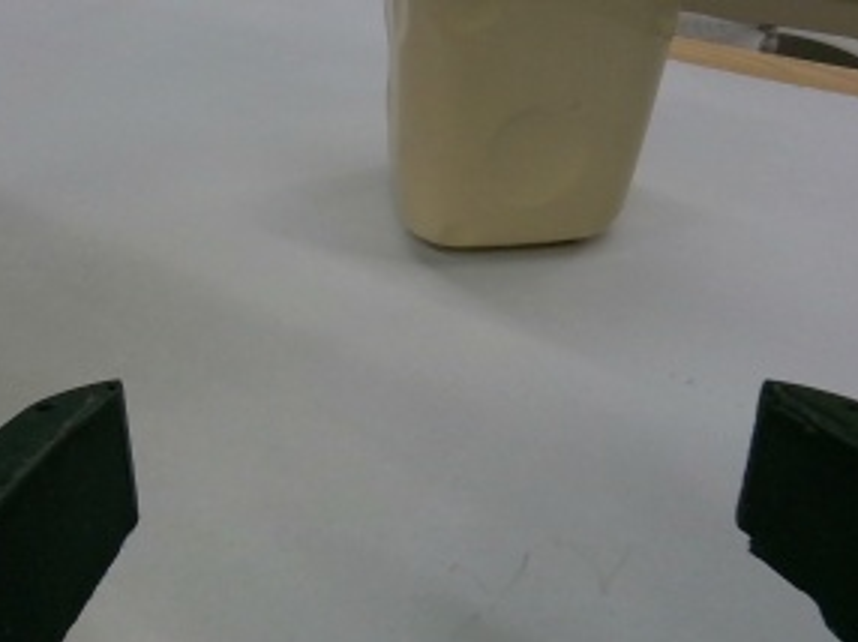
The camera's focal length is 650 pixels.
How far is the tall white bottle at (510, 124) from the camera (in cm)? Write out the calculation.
Real span ~ 8.1 cm
Edge pixels: (391, 124), (646, 124)
Span in pixels = 646 - 391 = 255 px
Distance = focal length * real span / span in pixels = 650 * 8.1 / 255 = 20.6 cm
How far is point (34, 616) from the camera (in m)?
0.069
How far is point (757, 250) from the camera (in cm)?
23.6
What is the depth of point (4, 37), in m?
0.422
